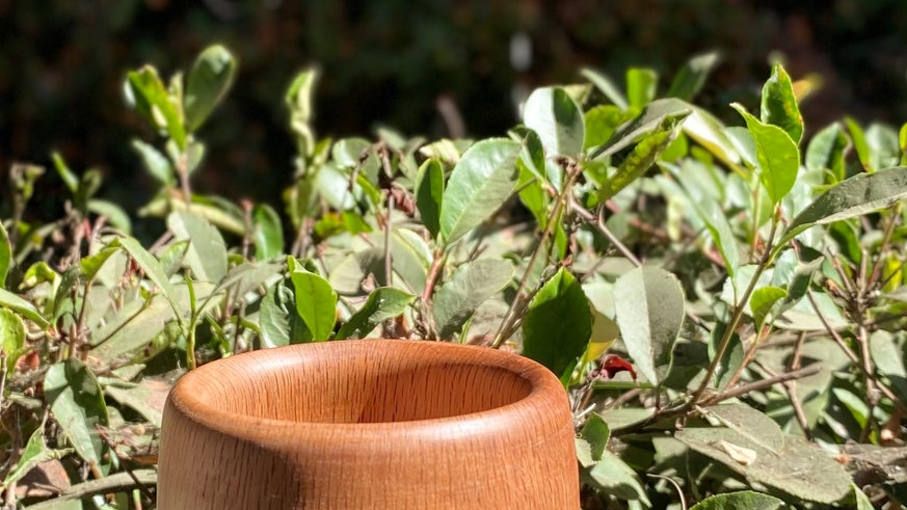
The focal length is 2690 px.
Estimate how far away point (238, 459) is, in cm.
55.4
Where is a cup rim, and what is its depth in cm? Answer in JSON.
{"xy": [321, 430], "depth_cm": 54.9}
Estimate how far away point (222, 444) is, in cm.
55.7
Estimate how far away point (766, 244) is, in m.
0.752
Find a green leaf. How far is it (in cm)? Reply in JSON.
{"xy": [769, 454], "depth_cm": 71.4}
